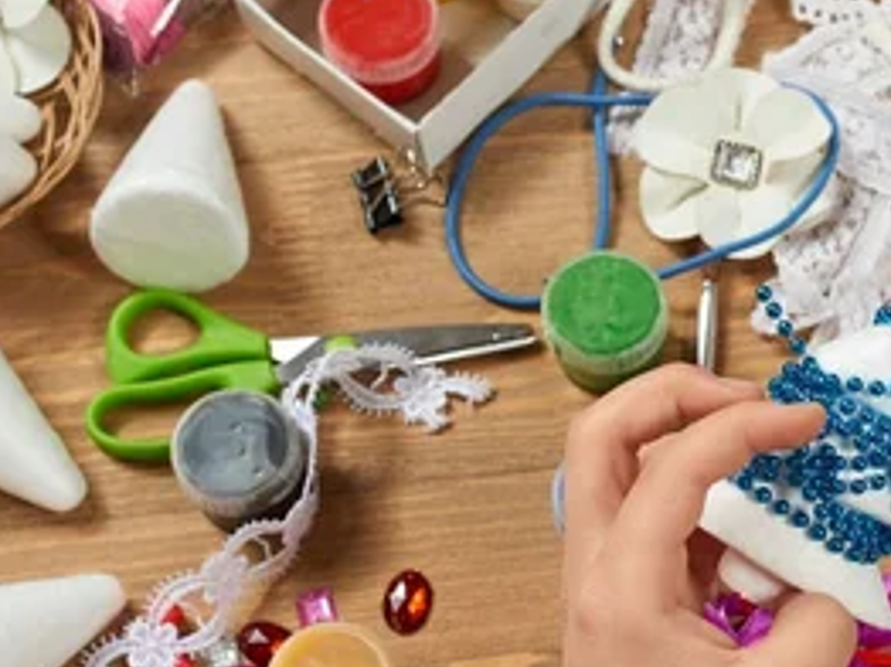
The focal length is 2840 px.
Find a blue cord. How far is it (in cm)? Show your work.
Position in the image: (603, 154)
Edge pixels: (450, 195), (831, 178)
Size in the image = √((831 − 450)² + (195 − 178)²) = 381 px
Actual size ≈ 11.4 cm
Depth = focal length × actual size / size in the image = 2840 × 11.4 / 381 = 85.0 cm
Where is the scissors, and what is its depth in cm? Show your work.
Position in the image: (243, 362)
Edge pixels: (90, 403), (528, 328)
Size in the image = √((528 − 90)² + (403 − 328)²) = 444 px
Actual size ≈ 12.9 cm
Depth = focal length × actual size / size in the image = 2840 × 12.9 / 444 = 82.5 cm
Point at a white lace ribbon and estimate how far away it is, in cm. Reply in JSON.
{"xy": [195, 597], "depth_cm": 80.9}
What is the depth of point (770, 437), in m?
0.69
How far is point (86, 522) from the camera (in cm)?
81.9
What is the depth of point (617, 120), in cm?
85.7
